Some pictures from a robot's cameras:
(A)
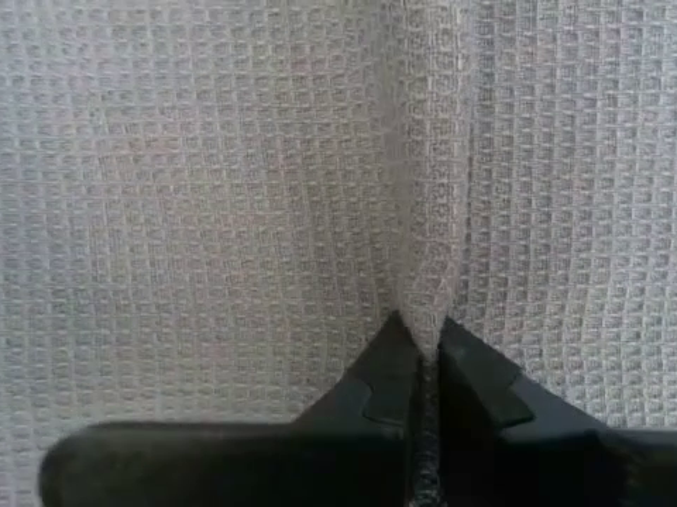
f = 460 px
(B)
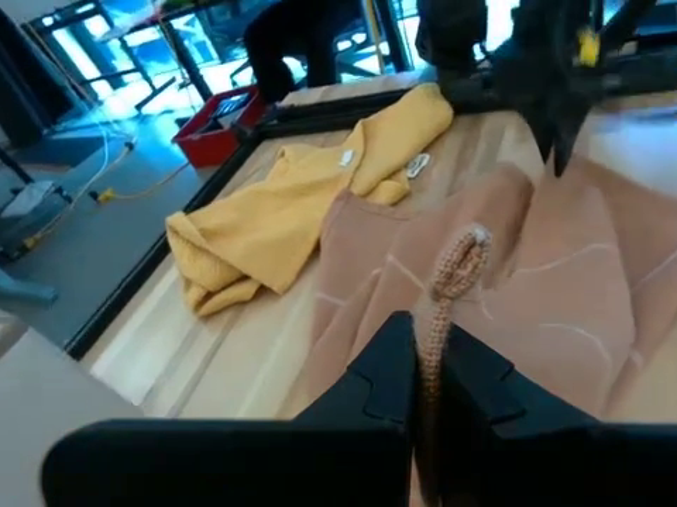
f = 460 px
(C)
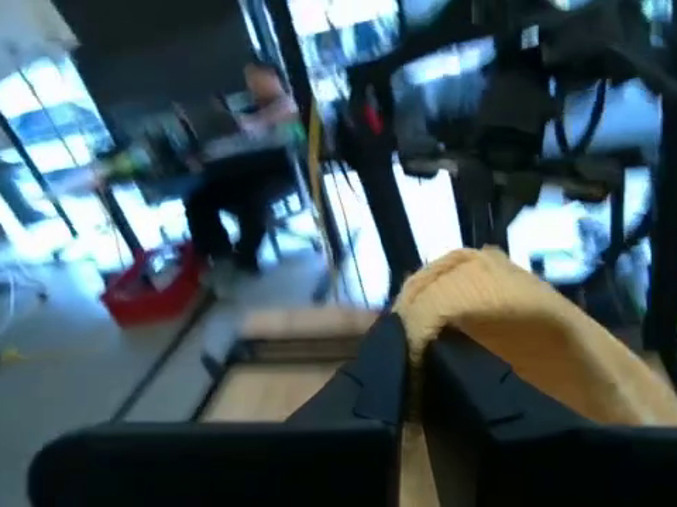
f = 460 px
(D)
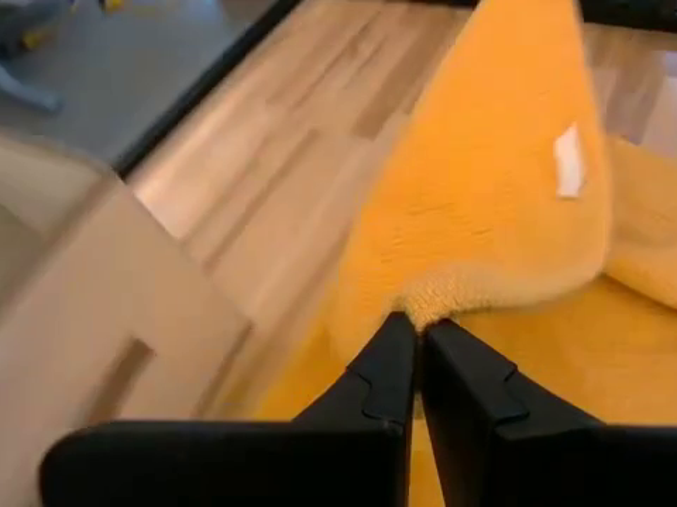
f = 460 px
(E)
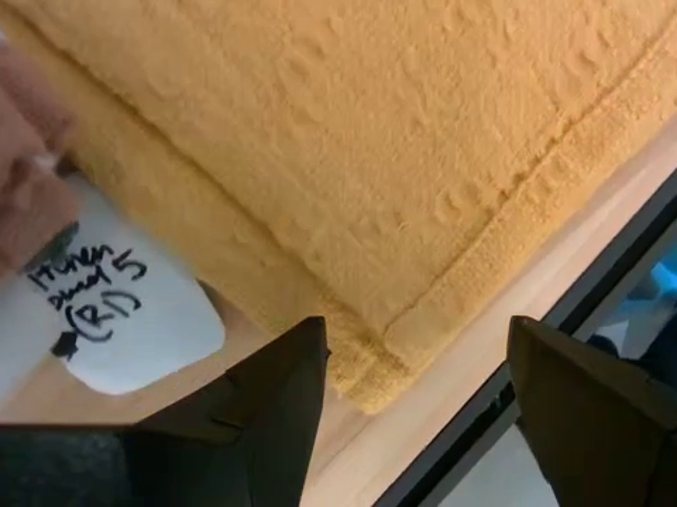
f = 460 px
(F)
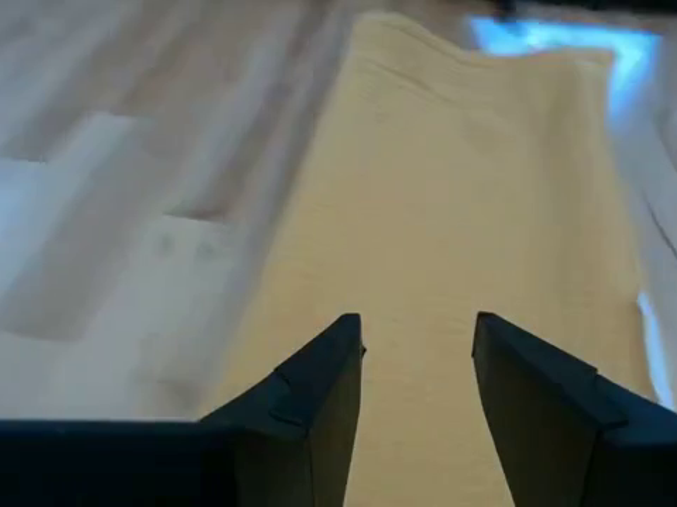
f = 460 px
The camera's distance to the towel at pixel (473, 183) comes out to 10.7 inches.
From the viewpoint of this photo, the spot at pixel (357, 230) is 9.9 inches away.
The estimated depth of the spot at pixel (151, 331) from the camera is 8.6 inches.
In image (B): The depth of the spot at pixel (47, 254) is 106.3 inches.
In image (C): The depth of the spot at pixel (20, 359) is 108.5 inches.
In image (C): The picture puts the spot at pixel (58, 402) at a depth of 90.4 inches.
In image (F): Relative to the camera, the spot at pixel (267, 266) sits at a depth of 9.4 inches.
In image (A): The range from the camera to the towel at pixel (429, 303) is 3.8 inches.
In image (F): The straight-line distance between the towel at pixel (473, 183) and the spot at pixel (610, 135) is 4.3 inches.
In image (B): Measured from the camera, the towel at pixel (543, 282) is 14.1 inches away.
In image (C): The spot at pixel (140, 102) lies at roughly 112.0 inches from the camera.
